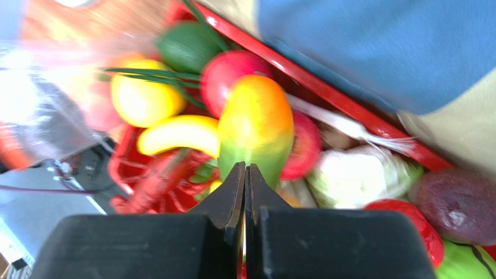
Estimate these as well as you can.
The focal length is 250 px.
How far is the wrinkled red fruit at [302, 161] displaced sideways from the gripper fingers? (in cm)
right by 6.1 centimetres
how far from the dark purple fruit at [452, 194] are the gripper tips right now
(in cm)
roughly 16.2 centimetres
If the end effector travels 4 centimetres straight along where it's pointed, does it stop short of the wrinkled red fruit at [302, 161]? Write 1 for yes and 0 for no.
1
